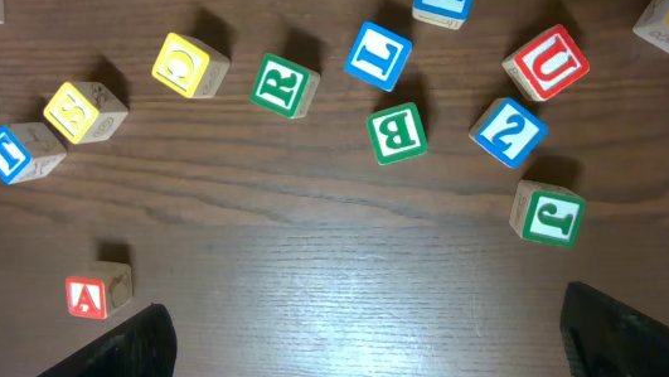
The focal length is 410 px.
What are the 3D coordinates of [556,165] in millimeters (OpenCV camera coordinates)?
(141, -14, 251)

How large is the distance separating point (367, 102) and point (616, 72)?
15.2 cm

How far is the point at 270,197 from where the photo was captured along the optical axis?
0.950ft

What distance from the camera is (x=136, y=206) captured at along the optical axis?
310mm

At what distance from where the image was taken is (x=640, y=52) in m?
0.229

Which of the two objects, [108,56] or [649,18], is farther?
[108,56]

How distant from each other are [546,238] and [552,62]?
9.9 centimetres

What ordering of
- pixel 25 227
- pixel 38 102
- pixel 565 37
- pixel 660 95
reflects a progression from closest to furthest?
1. pixel 565 37
2. pixel 660 95
3. pixel 38 102
4. pixel 25 227

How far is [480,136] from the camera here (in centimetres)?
22.7

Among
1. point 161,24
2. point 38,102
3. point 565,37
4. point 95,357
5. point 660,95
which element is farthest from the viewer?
point 38,102

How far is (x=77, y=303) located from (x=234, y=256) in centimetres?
11.5

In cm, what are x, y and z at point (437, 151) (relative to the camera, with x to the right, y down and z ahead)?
(6.8, -2.4, 26.2)

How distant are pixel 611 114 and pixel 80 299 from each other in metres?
0.376

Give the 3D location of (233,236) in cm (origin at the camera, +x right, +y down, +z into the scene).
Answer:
(-7.2, 3.5, 30.1)

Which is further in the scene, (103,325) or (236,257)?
(103,325)

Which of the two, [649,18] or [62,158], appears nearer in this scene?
[649,18]

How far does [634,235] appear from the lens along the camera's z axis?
251 millimetres

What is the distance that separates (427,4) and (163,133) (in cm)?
19.7

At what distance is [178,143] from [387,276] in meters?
0.175

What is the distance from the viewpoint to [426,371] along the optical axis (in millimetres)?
296

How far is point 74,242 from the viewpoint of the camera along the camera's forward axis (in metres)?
0.326

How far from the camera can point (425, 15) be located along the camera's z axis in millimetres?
229

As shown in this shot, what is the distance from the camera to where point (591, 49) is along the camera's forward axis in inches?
9.21
